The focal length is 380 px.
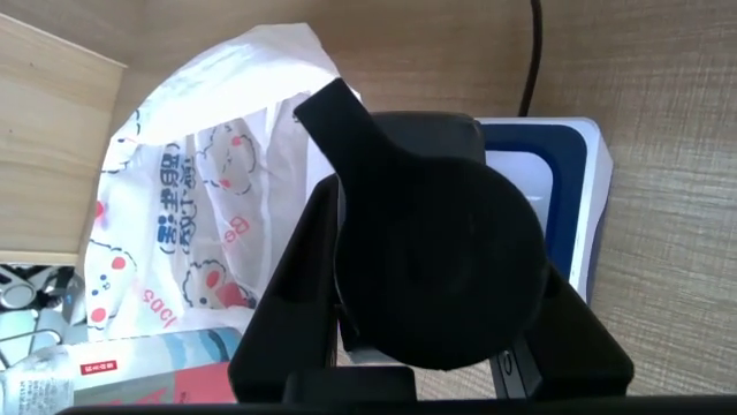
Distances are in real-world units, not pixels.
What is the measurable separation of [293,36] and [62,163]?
487 mm

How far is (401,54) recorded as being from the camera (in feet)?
0.966

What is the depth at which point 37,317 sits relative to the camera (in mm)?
2338

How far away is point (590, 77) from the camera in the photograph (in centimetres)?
21.6

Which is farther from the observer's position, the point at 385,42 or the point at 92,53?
the point at 92,53

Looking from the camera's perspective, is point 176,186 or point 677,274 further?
point 176,186

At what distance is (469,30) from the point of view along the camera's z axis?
10.41 inches

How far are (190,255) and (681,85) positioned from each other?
15.93 inches

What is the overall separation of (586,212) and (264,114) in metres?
0.286

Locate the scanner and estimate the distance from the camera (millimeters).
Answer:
(567, 173), 152 millimeters

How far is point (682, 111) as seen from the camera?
190mm

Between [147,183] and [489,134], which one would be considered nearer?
[489,134]

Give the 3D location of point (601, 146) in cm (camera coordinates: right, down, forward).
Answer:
(9.6, -2.5, 15.7)

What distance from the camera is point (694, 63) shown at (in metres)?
0.190

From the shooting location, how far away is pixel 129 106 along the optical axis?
0.566m

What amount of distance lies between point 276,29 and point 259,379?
277mm

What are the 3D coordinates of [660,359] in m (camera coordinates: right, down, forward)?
(0.137, 0.072, 0.178)

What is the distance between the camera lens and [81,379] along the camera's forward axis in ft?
0.617
